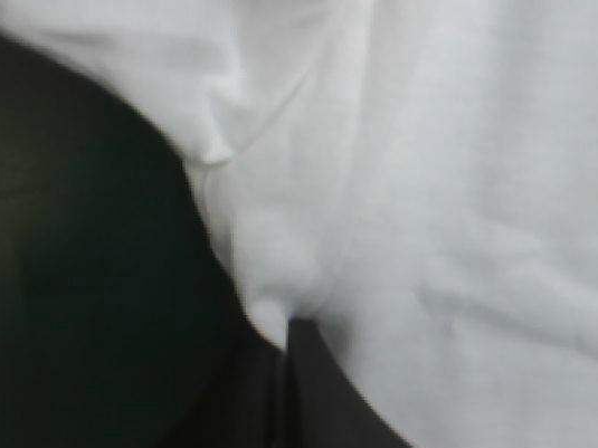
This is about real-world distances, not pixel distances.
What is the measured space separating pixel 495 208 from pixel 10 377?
4.27 inches

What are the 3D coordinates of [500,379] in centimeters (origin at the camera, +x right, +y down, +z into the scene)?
(4.5, 3.5, 12.8)

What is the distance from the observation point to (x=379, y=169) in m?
0.115

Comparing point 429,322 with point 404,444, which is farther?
point 429,322

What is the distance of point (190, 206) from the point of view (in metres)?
0.110

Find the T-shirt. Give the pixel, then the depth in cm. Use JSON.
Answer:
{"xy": [462, 196], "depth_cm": 11.8}

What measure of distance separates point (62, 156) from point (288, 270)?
0.050 meters

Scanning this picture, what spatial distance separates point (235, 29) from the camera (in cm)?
10.7

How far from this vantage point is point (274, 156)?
4.39 inches

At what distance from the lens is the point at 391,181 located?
11.6 centimetres

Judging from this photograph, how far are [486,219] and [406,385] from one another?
0.136ft

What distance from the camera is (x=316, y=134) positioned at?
112 millimetres

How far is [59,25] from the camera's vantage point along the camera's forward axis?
10.0 cm

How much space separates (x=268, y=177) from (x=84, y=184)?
36 millimetres

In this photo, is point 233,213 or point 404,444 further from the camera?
point 233,213

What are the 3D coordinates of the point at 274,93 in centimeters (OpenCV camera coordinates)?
(-0.5, -2.6, 10.9)

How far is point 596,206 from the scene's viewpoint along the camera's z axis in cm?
11.9
